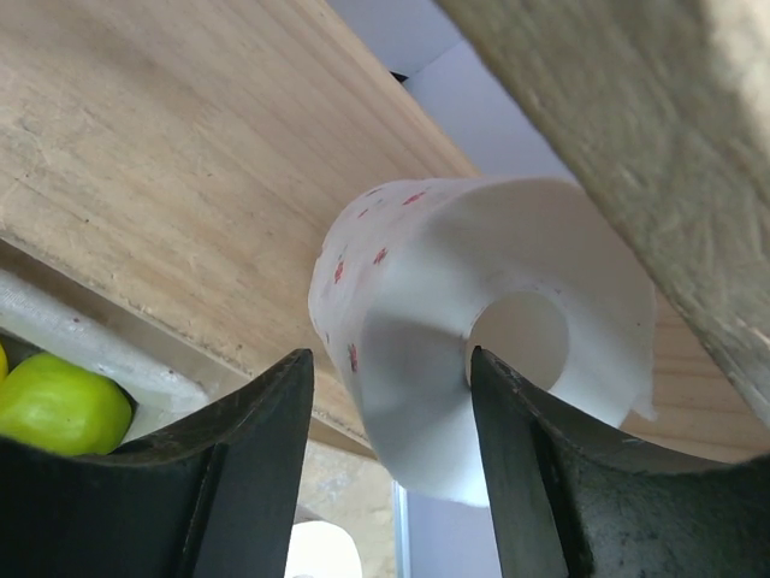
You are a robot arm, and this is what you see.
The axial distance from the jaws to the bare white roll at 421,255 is 1.7 cm.
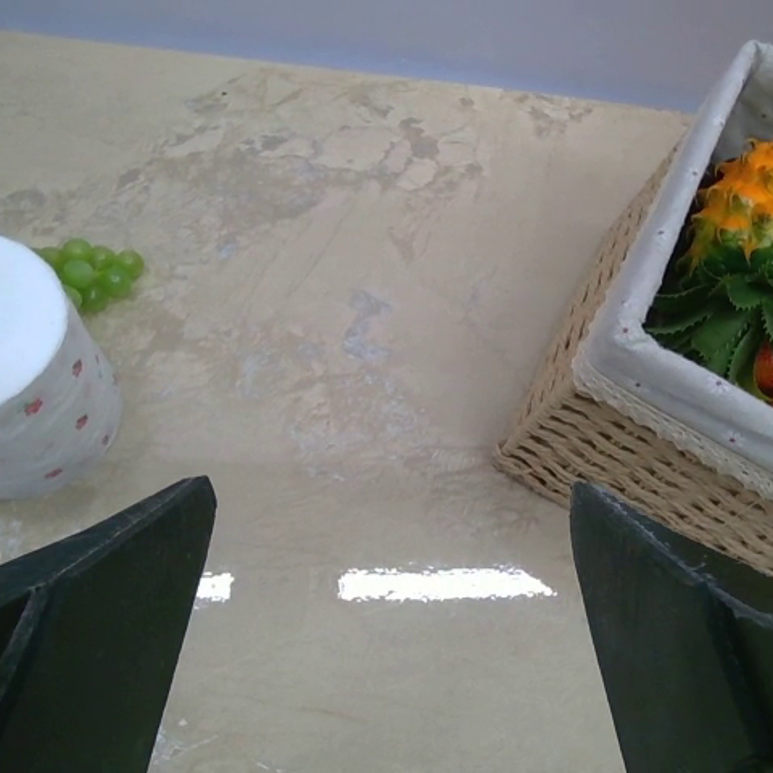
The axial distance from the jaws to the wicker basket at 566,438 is 13.7 cm.
